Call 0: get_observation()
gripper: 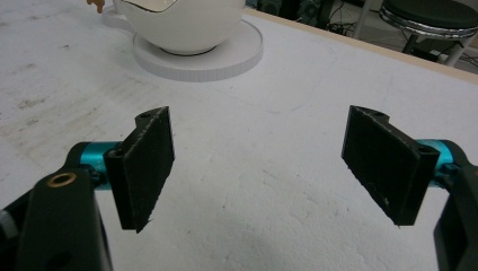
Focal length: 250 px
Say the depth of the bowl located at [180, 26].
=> 23.4 cm
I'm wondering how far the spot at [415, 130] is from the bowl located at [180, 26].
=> 24.6 cm
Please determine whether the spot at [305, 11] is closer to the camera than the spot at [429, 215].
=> no
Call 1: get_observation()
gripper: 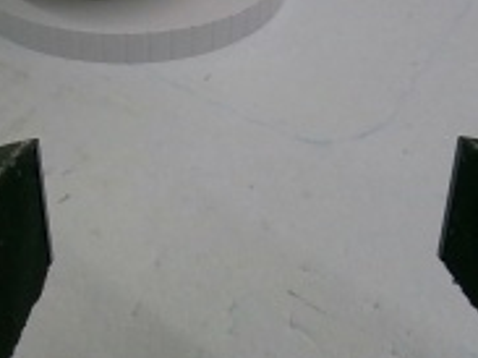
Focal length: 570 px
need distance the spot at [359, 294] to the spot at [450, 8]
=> 19.6 cm
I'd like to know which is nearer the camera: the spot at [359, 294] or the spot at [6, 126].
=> the spot at [359, 294]
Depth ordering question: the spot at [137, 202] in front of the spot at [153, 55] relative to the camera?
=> yes
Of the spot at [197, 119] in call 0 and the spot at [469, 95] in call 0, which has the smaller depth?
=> the spot at [197, 119] in call 0
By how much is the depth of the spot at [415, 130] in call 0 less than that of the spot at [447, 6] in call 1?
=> 7.8 cm
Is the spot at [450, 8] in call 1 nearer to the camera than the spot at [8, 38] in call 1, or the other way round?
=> the spot at [8, 38] in call 1
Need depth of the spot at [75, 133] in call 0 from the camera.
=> 20.6 cm
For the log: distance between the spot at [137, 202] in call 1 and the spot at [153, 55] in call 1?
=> 8.5 cm
